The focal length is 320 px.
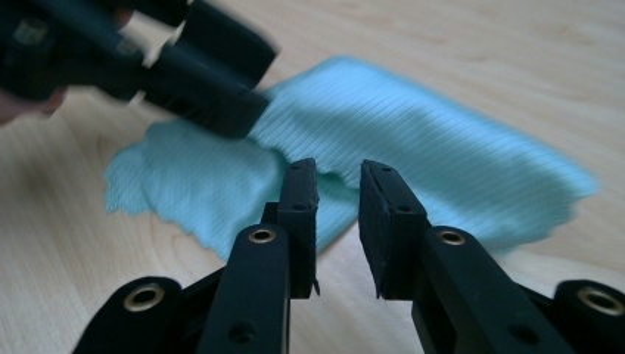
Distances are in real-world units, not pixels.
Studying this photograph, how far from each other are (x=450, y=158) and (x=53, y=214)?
200 mm

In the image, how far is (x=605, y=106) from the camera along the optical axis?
0.619 feet

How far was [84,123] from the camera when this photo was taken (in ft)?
0.696

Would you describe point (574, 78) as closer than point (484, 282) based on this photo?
No

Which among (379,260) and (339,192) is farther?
(339,192)

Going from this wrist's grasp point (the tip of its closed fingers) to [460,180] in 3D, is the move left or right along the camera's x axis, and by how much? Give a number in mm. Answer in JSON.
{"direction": "right", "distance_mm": 52}

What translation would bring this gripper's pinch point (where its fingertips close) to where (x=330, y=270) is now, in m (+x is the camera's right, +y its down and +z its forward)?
(0.000, 0.035, 0.030)

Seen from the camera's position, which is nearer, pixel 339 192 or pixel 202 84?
pixel 202 84

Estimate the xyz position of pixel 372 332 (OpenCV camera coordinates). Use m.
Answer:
(0.024, 0.062, 0.126)

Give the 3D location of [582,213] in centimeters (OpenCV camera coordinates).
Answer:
(12.8, 1.7, 15.0)

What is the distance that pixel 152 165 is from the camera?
0.599ft

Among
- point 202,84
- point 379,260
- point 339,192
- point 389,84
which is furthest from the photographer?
point 339,192

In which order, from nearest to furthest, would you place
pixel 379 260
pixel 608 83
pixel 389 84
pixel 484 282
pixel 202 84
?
pixel 484 282 → pixel 379 260 → pixel 202 84 → pixel 389 84 → pixel 608 83

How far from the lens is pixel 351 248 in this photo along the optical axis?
0.484 feet

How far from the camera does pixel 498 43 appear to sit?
0.761 feet

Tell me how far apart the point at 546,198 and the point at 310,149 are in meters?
0.095

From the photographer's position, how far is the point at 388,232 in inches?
2.83

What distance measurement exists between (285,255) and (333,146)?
88mm

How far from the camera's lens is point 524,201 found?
12.2 centimetres

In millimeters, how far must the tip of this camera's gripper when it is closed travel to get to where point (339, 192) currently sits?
49

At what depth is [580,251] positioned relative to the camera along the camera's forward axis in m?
0.139

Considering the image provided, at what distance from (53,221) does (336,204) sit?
0.489 ft

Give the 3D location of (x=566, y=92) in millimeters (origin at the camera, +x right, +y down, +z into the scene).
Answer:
(159, -53, 198)

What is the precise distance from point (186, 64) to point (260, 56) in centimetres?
4.4

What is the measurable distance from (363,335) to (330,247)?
40 mm

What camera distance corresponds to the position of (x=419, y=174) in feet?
0.455

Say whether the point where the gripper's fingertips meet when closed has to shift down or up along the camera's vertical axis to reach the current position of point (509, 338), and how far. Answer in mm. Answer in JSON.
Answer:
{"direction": "down", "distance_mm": 16}
